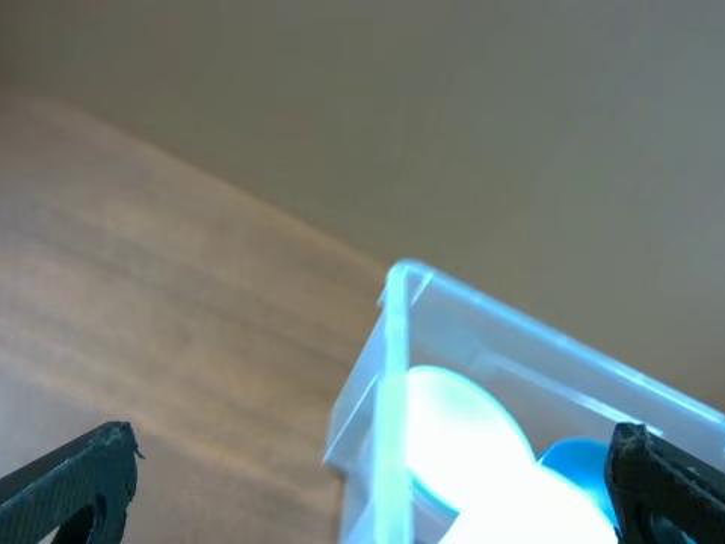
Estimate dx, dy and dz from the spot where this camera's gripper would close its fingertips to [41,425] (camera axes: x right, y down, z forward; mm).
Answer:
(-183, 53, 184)

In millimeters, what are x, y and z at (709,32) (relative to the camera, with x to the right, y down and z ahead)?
(353, -244, 486)

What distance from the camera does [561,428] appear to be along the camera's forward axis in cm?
41.6

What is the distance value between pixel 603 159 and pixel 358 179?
0.288 metres

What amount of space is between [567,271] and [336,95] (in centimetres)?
36.7

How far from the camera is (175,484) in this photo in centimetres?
28.9

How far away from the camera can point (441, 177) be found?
591mm

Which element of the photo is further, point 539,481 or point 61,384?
point 61,384

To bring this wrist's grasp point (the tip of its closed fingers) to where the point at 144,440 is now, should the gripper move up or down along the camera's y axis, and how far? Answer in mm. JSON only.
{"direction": "down", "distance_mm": 69}

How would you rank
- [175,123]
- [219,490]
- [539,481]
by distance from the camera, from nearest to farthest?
1. [539,481]
2. [219,490]
3. [175,123]

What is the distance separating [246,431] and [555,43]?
47.9 centimetres

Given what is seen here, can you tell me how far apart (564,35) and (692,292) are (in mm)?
378

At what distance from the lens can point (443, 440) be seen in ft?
1.045

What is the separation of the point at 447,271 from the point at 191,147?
1.184 ft

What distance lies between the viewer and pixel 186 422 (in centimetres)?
32.5

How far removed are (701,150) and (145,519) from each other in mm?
636

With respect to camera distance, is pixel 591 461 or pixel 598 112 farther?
pixel 598 112

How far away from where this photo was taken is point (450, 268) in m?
0.651

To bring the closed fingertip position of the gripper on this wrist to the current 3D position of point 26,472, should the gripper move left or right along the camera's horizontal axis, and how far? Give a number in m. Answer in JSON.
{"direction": "left", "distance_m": 0.051}

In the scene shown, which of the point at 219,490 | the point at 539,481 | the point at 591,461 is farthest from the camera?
the point at 591,461

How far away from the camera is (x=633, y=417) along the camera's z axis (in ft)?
1.333

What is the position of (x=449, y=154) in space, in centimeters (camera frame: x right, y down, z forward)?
(10.3, -13.8, 57.7)

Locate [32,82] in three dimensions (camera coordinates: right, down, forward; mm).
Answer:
(-392, -226, 587)

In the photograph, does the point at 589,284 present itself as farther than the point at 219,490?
Yes

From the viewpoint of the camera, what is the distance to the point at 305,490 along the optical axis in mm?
326

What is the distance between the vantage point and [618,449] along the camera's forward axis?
0.090 meters

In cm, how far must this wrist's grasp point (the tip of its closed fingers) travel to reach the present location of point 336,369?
35.2
